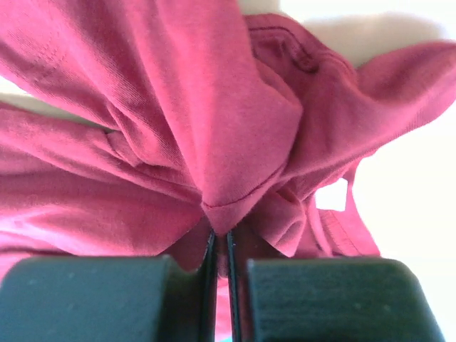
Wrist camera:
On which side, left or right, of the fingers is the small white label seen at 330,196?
Looks like right.
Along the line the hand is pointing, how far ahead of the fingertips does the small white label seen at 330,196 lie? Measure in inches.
0.5 in ahead.
